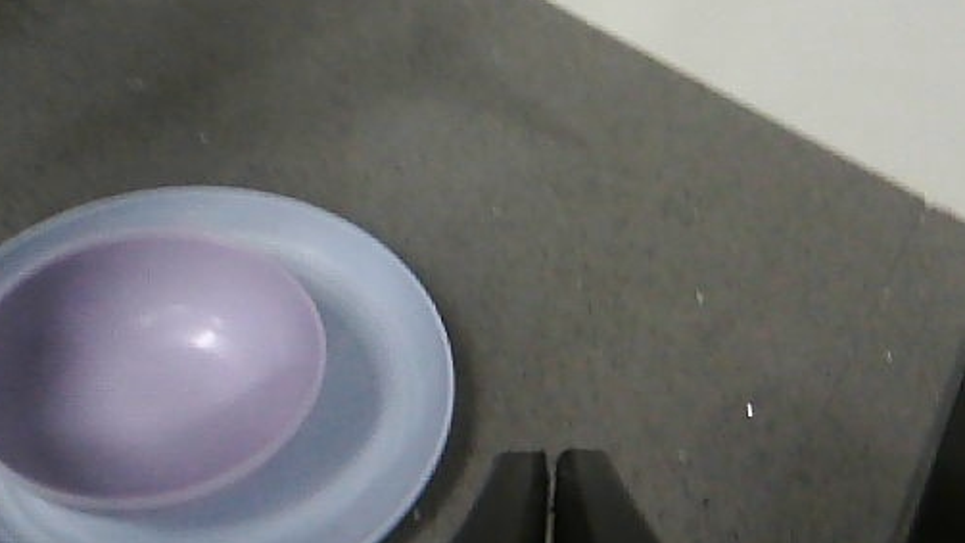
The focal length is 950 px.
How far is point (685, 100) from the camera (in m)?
0.644
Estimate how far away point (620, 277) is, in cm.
52.8
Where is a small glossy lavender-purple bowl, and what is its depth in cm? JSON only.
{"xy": [148, 363], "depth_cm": 42.3}
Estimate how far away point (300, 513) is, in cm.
39.5
